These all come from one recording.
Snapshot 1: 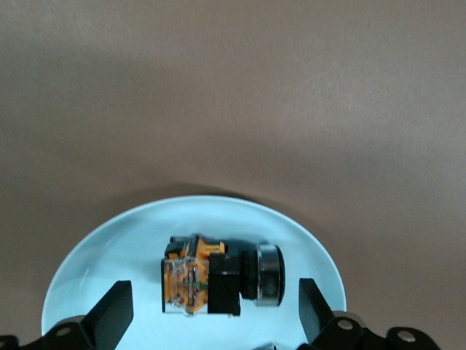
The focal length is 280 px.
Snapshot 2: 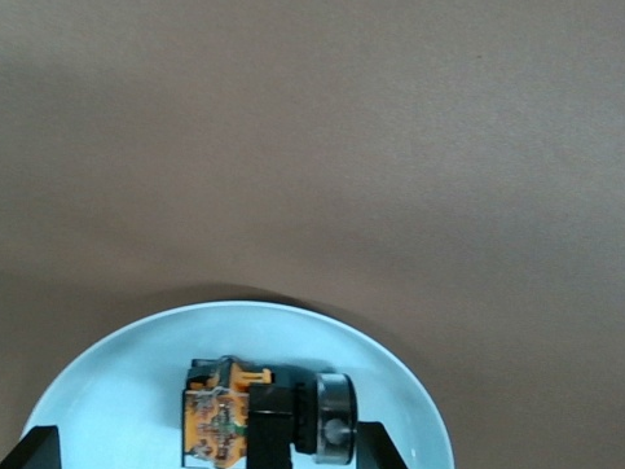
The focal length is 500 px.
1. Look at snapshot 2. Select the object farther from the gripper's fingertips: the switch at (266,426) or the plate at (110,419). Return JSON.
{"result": "plate"}
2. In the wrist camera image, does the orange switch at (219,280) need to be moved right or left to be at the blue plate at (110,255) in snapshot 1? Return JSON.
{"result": "left"}
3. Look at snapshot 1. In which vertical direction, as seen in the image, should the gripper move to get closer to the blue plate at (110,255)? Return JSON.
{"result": "up"}
